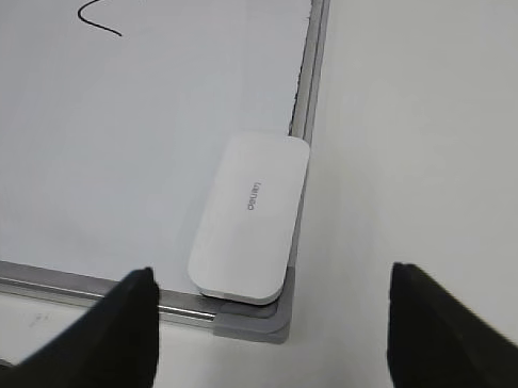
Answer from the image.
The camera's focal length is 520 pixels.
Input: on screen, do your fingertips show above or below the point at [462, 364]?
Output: above
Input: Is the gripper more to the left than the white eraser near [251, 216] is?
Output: no
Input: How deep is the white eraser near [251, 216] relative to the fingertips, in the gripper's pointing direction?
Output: 20.6 cm
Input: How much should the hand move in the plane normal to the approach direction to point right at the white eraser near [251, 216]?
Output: left: 1.0 cm, down: 8.4 cm
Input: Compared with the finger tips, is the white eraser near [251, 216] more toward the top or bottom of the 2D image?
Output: top
